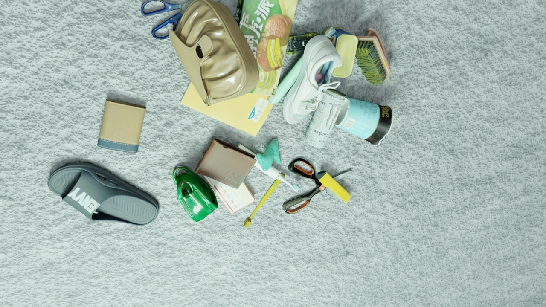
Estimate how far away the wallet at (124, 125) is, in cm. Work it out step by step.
Edge pixels: (126, 102), (117, 150)
Actual span across the line of sight ≈ 11.1 cm
Span in pixels = sqrt((126 - 117)^2 + (150 - 102)^2) = 49 px
Focal length ≈ 390 px
Depth = focal length * actual span / span in pixels = 390 * 11.1 / 49 = 88.3 cm
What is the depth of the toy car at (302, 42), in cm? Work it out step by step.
Edge pixels: (288, 40), (319, 34)
Actual span across the line of sight ≈ 7.2 cm
Span in pixels = sqrt((319 - 288)^2 + (40 - 34)^2) = 32 px
Depth = focal length * actual span / span in pixels = 390 * 7.2 / 32 = 87.8 cm
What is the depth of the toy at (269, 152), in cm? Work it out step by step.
Edge pixels: (256, 160), (278, 147)
Actual span across the line of sight ≈ 6.4 cm
Span in pixels = sqrt((278 - 256)^2 + (160 - 147)^2) = 26 px
Depth = focal length * actual span / span in pixels = 390 * 6.4 / 26 = 96.0 cm
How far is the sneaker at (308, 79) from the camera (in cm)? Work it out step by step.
Edge pixels: (326, 36), (291, 124)
Actual span across the line of sight ≈ 21.6 cm
Span in pixels = sqrt((326 - 291)^2 + (124 - 36)^2) = 95 px
Depth = focal length * actual span / span in pixels = 390 * 21.6 / 95 = 88.7 cm
